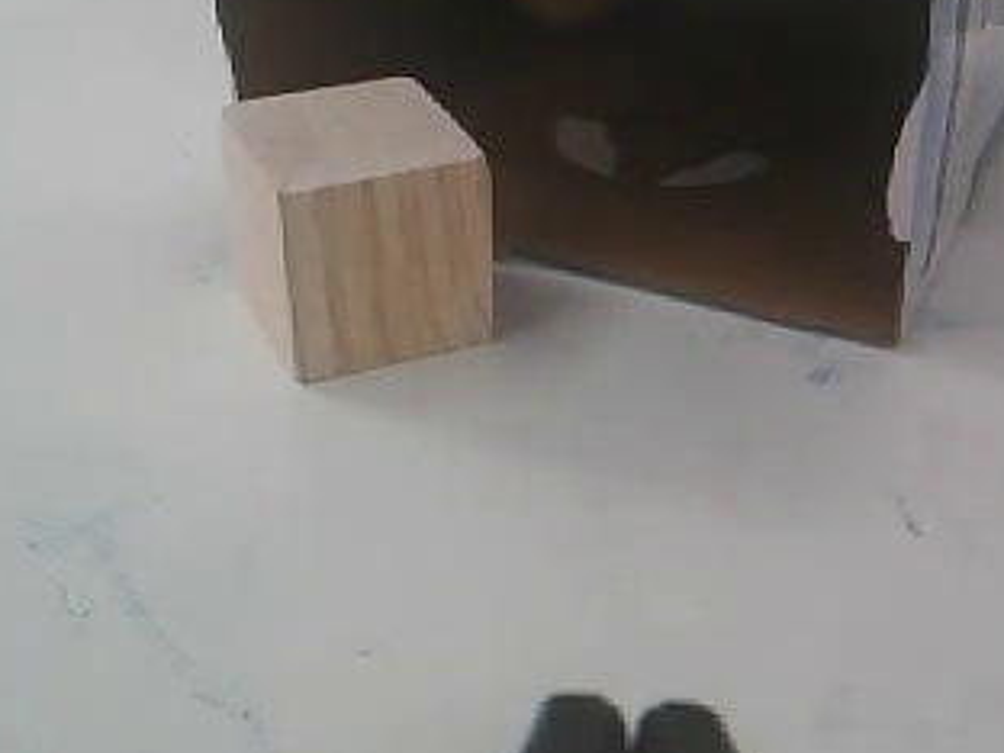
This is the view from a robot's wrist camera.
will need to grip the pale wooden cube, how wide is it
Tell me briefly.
7.4 cm or so.
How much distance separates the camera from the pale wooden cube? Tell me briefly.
42.3 cm, roughly.
